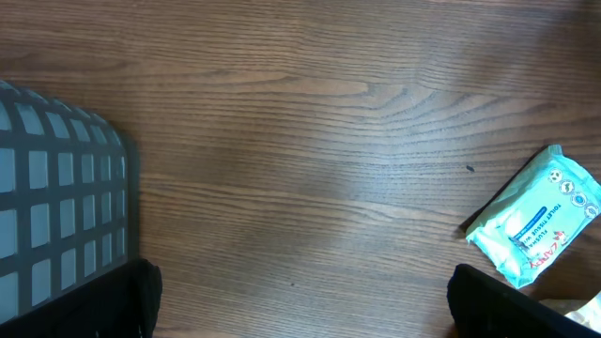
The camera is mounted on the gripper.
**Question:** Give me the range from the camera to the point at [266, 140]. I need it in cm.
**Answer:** roughly 32.4 cm

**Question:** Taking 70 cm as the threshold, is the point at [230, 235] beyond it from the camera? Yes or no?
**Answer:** no

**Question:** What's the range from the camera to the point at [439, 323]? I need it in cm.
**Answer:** roughly 31.4 cm

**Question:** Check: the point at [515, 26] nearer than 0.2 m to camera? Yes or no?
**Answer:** no

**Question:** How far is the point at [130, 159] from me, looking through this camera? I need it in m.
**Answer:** roughly 0.336 m

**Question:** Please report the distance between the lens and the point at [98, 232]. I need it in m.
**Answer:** roughly 0.252 m

